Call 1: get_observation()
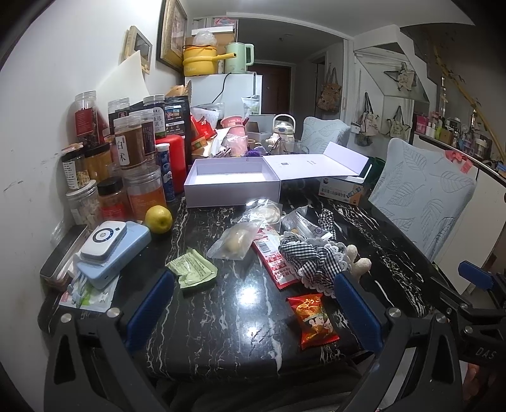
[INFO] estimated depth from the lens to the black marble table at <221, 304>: 23.2 cm
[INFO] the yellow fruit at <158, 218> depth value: 32.6 cm
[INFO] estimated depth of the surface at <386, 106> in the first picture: 177.2 cm
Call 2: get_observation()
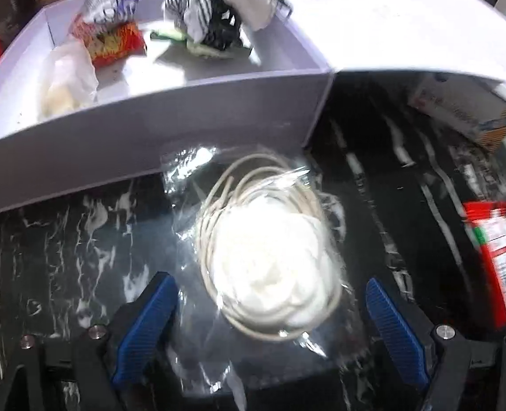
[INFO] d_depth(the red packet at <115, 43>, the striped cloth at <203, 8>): 4.2 cm
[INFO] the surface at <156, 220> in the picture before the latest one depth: 32.5 cm
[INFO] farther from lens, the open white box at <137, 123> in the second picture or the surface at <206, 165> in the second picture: the surface at <206, 165> in the second picture
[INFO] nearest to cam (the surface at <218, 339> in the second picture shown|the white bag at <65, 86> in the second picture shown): the surface at <218, 339> in the second picture shown
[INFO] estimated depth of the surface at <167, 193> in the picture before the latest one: 45.6 cm
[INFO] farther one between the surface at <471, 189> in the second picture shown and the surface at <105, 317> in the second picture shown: the surface at <471, 189> in the second picture shown
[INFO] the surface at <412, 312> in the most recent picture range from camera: 7.8 cm
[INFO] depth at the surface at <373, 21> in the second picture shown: 15.3 cm
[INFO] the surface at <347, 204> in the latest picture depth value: 15.4 cm
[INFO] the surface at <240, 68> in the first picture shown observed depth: 102.0 cm
